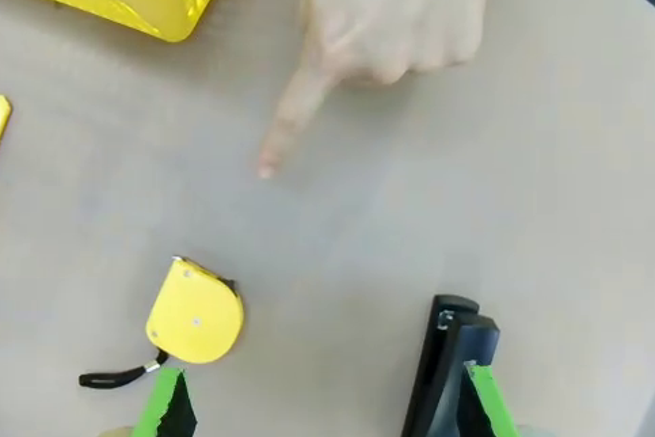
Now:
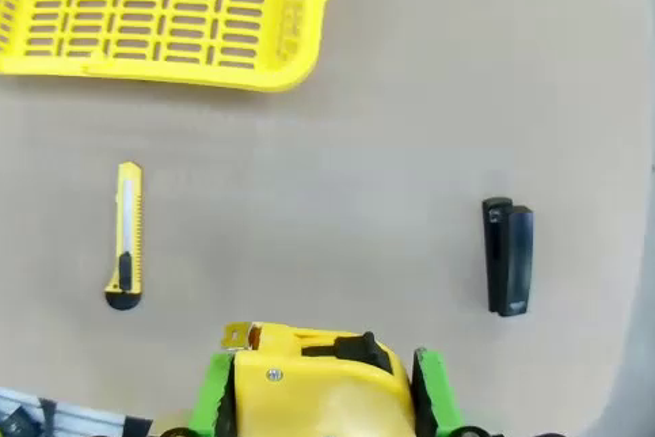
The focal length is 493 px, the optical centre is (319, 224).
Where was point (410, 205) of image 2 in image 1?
[326, 267]
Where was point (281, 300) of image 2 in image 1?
[112, 334]
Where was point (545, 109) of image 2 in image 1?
[566, 193]
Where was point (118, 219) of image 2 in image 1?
out of view
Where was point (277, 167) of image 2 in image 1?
[161, 156]
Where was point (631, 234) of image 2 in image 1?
[633, 399]
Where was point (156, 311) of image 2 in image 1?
out of view
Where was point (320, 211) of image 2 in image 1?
[198, 233]
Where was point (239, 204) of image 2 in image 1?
[100, 188]
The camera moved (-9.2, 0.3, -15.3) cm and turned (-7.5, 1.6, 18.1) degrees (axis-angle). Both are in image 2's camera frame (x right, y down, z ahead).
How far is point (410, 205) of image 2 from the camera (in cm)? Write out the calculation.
Same point in image 1: (326, 267)
Lens distortion: small
Corrected for the turn = (326, 267) rotated by (7.5, -1.6, -18.1) degrees = (315, 201)
Shift in x = 315 - 410 = -95 px
Pixels from centre = 315 - 319 = -4 px
Depth = (focal length · move right - pixels from centre · move ahead) / shift = (493 · (-9.2) - (-4) · (-15.3)) / (-95) = (-4535.6 - 61.2) / (-95) = -4596.8 / (-95) = 48.4 cm
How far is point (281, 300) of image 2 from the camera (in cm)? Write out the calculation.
Same point in image 1: (112, 334)
Lens distortion: too large to triangulate
Depth by eye ≈ 47.9 cm
